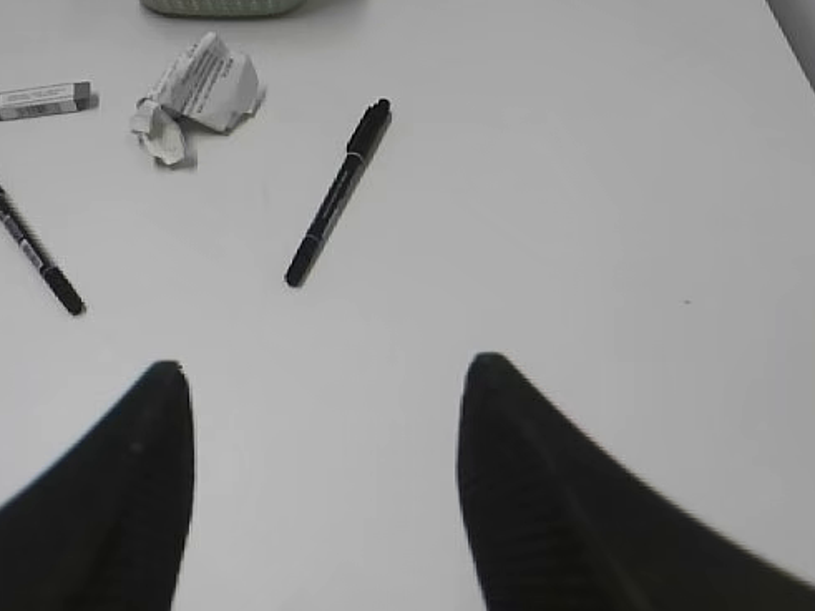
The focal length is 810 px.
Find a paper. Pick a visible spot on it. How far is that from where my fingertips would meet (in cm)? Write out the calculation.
Where the fingertips would meet: at (328, 423), depth ≈ 12.1 cm
Paper: at (209, 87), depth ≈ 46.5 cm
Forward = object depth - fingertip depth = 46.5 - 12.1 = 34.4 cm
Right of the fingertips ≈ -7.1 cm
Down from the fingertips ≈ -12.0 cm
Distance = √(forward² + right² + down²) = √(34.4² + (-7.1)² + (-12.0)²) = 37.1 cm
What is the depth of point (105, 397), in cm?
37.4
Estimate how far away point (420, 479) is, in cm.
34.6
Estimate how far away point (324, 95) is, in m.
0.49
